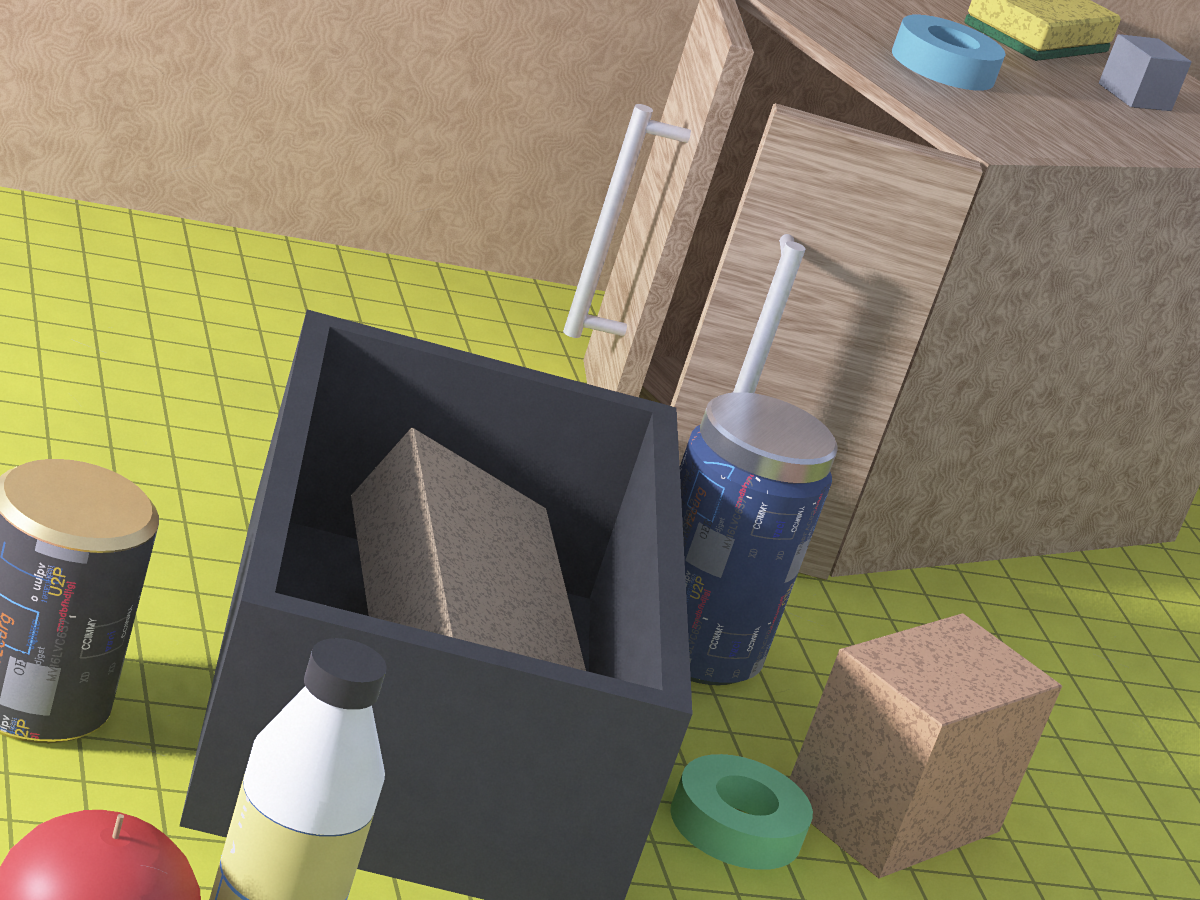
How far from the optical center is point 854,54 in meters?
1.632

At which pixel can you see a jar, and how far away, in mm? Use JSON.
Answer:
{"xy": [747, 526], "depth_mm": 1445}

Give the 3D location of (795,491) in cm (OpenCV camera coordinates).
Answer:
(9.9, 2.1, 144.2)

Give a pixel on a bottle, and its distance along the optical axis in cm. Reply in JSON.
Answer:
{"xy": [309, 786], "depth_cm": 110.6}

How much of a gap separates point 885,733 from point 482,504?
23.1cm

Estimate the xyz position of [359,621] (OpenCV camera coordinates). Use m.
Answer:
(-0.103, 0.073, 1.216)

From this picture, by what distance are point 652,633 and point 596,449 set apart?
20.9 cm

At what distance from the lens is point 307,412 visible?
1370mm

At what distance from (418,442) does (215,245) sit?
42.0 cm

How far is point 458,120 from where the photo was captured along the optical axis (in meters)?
1.825

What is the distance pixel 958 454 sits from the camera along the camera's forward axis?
1.649 m

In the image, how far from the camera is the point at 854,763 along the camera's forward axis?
1381mm

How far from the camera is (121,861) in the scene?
109.7cm

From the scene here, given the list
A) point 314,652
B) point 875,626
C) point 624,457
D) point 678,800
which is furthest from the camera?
point 875,626

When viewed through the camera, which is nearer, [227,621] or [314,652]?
[314,652]

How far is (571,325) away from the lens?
168.4 cm

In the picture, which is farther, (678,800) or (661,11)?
(661,11)

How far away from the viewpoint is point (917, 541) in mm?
1672

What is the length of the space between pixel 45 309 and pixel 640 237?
354mm
